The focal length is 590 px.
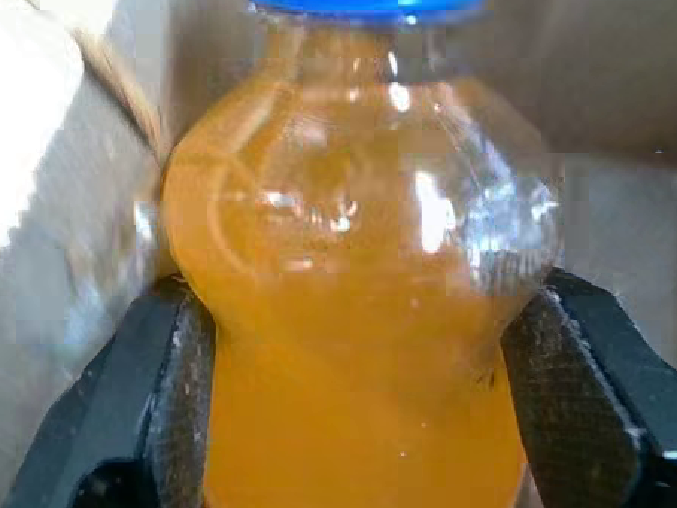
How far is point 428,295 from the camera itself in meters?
0.077

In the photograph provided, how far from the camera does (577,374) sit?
0.074 m

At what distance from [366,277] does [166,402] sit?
29mm

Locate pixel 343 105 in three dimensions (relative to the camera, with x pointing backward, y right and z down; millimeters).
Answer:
(-78, 1, -20)

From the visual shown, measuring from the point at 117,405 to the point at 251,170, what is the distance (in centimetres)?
3.4

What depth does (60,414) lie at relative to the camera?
0.065 meters

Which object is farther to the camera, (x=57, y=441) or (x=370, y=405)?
(x=370, y=405)

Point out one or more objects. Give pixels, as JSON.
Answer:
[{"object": "small clear bottle", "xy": [355, 316]}]

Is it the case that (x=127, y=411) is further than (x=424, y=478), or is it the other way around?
(x=424, y=478)

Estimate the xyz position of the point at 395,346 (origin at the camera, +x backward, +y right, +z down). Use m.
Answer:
(-0.080, 0.008, 0.012)

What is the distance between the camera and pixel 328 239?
76 millimetres

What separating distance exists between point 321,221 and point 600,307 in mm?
39

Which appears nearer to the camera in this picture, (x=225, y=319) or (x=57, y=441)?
(x=57, y=441)

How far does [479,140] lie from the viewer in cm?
7.9

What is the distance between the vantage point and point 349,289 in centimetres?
7.7

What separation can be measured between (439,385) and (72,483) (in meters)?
0.049

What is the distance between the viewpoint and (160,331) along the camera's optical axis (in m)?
0.077

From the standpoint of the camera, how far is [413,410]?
8.8cm
